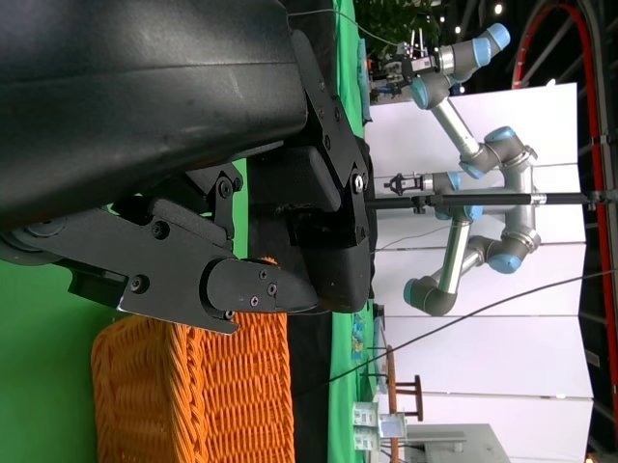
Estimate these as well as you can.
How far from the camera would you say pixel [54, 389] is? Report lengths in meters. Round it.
0.22
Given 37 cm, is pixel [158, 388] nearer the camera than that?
Yes.
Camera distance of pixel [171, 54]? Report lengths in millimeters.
71
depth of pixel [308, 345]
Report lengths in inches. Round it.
34
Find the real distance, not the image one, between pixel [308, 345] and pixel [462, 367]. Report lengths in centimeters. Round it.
154
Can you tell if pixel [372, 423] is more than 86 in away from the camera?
No.
